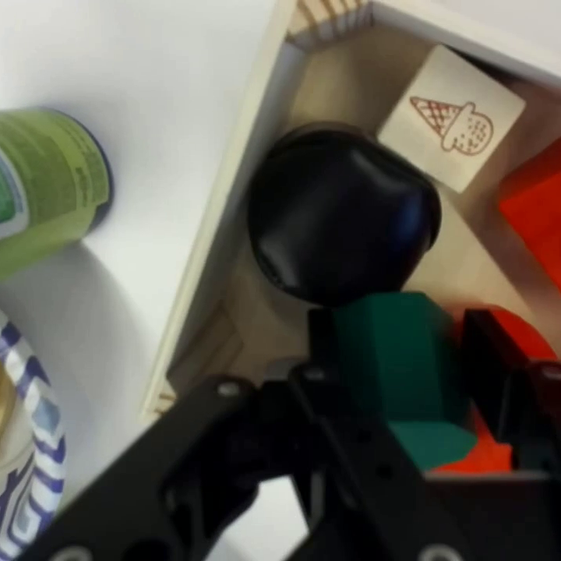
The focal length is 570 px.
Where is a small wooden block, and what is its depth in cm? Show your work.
Location: (456, 114)
Opposite edges: (407, 90), (494, 149)
Span in pixels = √((494 - 407)² + (149 - 90)²) = 105 px
Physical span ≈ 2.9 cm
Distance = focal length × physical span / span in pixels = 570 × 2.9 / 105 = 15.7 cm
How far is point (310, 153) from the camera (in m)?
0.15
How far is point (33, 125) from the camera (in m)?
0.17
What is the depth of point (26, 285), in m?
0.22
